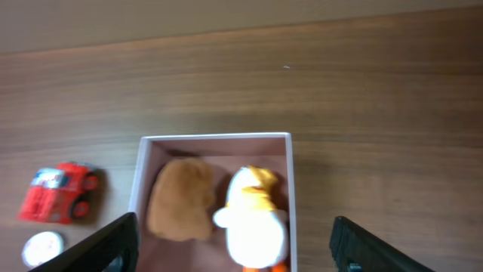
Gripper tips nearest to the brown plush or the red toy truck? -> The brown plush.
For alignment with the white plush toy, what lateral step should the arm take in inches? -> Right: 0.5 inches.
Robot self-check: advance 4 inches in gripper direction; still short of the white plush toy? Answer yes or no. -> Yes.
